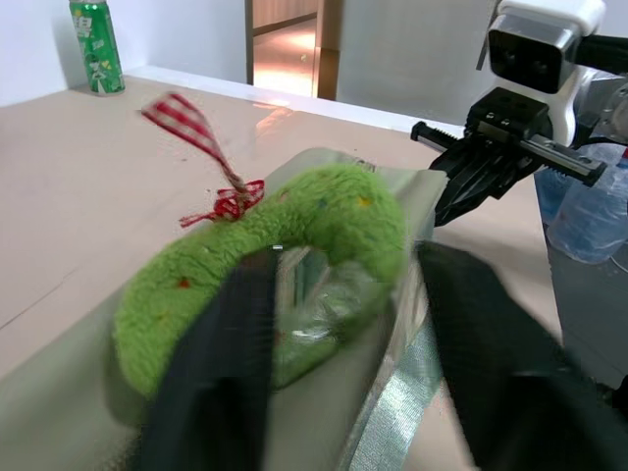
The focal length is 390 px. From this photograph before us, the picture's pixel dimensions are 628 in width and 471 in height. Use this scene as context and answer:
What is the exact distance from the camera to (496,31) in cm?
20.1

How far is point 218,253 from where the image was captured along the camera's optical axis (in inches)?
4.12

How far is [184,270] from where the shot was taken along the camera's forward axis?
102mm

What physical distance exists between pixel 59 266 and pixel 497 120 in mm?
351

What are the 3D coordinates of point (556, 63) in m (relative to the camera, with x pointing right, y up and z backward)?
(0.125, 0.089, -0.197)

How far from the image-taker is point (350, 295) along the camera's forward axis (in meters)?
0.103

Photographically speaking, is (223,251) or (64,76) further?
(64,76)

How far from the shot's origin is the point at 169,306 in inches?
3.88

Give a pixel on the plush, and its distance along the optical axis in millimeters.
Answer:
(218, 253), 105 millimeters

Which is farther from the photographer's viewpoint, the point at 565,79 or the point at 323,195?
the point at 565,79

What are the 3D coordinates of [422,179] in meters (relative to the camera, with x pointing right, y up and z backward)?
(0.050, 0.027, -0.181)

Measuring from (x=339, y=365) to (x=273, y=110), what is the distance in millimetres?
628

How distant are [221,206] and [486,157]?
7.31 inches

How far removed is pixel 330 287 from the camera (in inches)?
4.08

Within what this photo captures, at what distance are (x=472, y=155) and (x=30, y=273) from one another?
1.149 ft

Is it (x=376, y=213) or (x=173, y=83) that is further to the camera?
(x=173, y=83)

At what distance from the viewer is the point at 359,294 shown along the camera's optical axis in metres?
0.104

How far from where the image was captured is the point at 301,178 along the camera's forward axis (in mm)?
109
